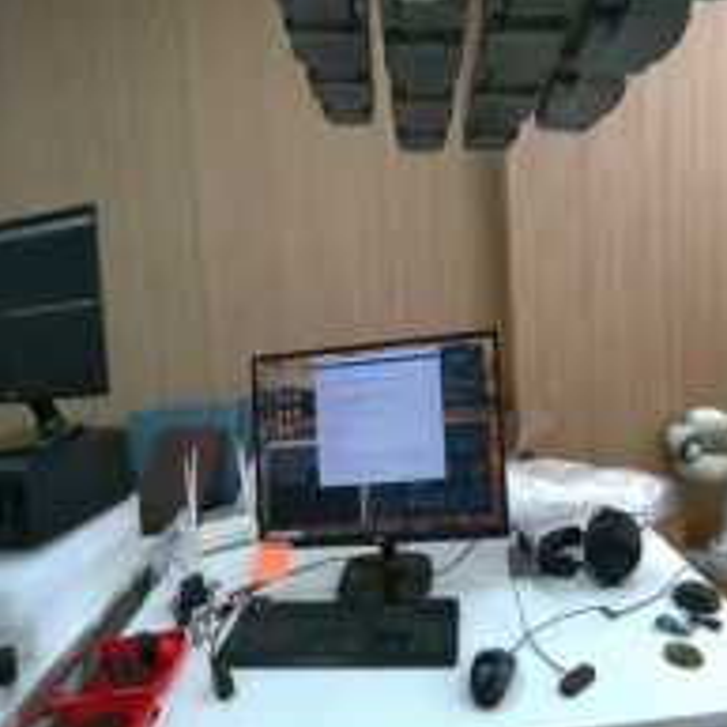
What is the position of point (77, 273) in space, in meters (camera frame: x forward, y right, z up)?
(1.171, -0.635, 0.152)

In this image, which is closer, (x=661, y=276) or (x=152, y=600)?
(x=152, y=600)

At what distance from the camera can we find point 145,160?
8.694 ft

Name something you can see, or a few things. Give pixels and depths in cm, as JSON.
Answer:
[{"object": "desk", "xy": [340, 698], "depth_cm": 82.8}]

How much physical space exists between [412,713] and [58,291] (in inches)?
39.45

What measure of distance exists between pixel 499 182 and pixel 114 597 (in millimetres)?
2132

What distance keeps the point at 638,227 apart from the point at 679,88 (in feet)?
1.785

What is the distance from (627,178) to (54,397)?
7.746 feet

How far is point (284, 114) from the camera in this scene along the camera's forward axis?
102.15 inches

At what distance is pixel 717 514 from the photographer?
251.1cm

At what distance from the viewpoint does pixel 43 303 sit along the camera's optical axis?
1.192 meters

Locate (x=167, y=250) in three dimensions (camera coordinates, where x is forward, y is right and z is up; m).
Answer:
(2.675, -0.998, 0.437)

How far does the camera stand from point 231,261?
266.2 centimetres

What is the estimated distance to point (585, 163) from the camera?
2.331 meters

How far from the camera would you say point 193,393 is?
272.6cm

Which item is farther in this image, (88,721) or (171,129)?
(171,129)

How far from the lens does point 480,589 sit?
1043mm

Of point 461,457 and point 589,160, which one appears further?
point 589,160
